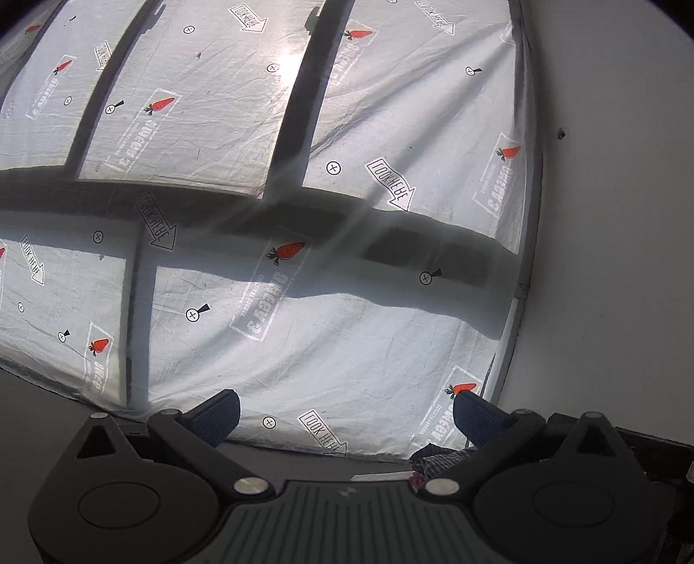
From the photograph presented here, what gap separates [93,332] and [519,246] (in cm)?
100.3

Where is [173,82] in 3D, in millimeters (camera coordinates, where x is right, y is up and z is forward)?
(-406, 553, 535)

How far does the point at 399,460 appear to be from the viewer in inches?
28.21

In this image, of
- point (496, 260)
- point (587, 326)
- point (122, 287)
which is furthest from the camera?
point (496, 260)

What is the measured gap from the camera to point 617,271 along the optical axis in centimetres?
42.4

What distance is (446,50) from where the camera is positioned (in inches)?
23.18

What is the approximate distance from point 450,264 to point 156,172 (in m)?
0.66

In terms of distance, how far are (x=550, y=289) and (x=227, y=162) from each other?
740mm

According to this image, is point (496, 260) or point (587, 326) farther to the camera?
point (496, 260)

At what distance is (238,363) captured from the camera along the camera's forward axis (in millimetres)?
645

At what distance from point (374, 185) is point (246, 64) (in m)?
0.43

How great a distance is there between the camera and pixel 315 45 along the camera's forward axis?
55.2 cm

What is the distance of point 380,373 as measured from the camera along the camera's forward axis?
69.9 cm

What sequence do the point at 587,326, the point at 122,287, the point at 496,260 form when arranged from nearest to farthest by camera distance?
the point at 587,326 < the point at 122,287 < the point at 496,260

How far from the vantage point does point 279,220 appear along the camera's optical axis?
59.8 centimetres

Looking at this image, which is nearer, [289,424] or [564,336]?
[564,336]

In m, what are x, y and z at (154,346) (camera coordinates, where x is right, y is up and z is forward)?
(-0.406, -0.064, 0.604)

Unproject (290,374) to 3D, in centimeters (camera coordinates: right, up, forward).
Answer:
(-11.6, -12.2, 67.3)

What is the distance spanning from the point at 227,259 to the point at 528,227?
0.67 m

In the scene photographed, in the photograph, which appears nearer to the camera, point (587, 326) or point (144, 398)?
point (587, 326)

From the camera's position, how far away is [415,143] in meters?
0.61

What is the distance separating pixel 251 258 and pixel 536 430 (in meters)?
0.59

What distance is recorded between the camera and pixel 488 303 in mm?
677
